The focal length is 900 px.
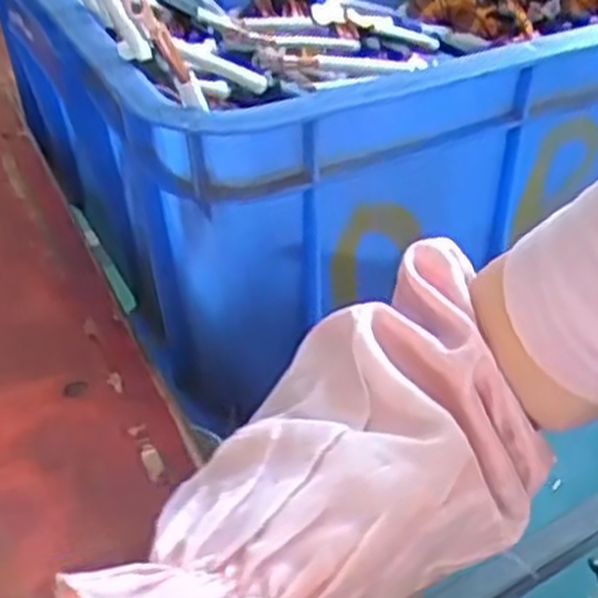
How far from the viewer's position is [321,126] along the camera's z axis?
1.258 feet

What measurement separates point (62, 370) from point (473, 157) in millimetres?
226

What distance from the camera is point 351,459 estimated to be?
0.895 ft

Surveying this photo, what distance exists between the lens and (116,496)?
0.385 m

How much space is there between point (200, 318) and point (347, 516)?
225mm

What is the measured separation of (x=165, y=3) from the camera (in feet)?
2.200

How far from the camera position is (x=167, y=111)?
36.9cm

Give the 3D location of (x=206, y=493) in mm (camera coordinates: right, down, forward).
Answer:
(-29, 61, 285)

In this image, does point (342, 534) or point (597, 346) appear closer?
point (342, 534)

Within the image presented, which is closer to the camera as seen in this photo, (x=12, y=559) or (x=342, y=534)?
(x=342, y=534)

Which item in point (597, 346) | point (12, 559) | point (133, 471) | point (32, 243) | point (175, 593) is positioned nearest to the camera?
point (175, 593)

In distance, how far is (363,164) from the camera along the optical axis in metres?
0.418

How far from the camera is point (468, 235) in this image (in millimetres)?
494

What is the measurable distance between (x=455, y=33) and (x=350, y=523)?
0.590 meters

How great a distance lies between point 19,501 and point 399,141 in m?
0.229

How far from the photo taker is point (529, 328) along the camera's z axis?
0.986 ft

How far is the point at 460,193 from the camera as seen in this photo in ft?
1.528

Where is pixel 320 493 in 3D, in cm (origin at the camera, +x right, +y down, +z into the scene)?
(0.6, 5.7, 26.0)

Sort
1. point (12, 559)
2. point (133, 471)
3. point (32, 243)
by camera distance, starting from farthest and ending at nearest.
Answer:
point (32, 243), point (133, 471), point (12, 559)

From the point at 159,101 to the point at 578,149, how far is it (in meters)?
0.242

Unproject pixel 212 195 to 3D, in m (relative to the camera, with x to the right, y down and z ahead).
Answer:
(-0.036, -0.043, 0.393)

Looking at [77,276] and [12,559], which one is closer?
[12,559]

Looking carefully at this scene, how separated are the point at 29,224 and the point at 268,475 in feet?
1.053
